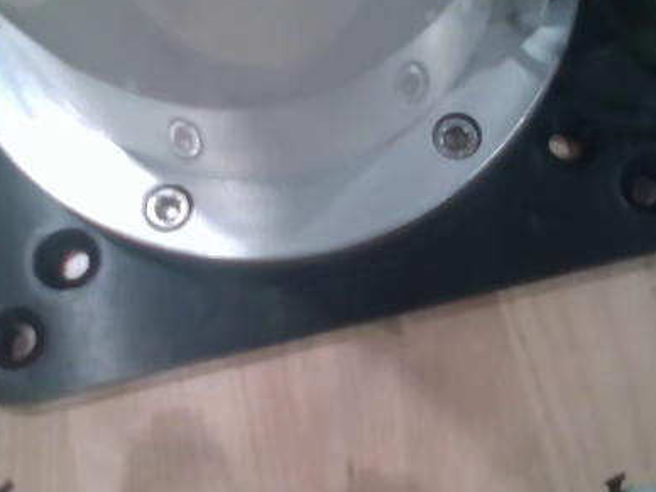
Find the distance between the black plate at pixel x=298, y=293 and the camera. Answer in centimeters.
Depth: 19.4 cm.
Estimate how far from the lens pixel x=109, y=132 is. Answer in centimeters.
Close to 18.6 cm.
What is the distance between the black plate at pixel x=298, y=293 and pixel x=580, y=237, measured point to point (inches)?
approx 2.1 in
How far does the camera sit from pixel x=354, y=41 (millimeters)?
Maybe 148 mm.
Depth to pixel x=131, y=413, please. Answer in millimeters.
Estimated at 195 mm.
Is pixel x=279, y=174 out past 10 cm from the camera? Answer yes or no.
yes
